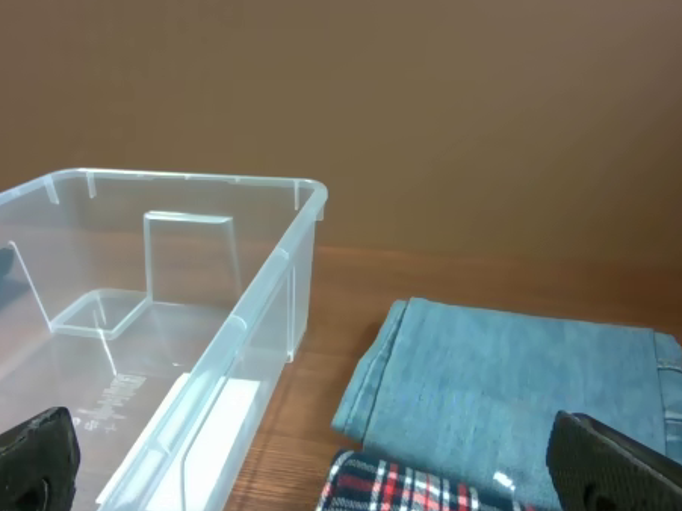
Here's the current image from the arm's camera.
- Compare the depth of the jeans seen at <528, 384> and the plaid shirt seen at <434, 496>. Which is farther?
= jeans
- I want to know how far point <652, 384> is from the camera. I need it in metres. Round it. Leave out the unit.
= 0.32
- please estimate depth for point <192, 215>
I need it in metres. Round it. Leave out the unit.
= 0.47
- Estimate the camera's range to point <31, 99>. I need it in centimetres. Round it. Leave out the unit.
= 61
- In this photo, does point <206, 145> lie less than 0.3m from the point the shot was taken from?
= no
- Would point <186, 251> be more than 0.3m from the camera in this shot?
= yes
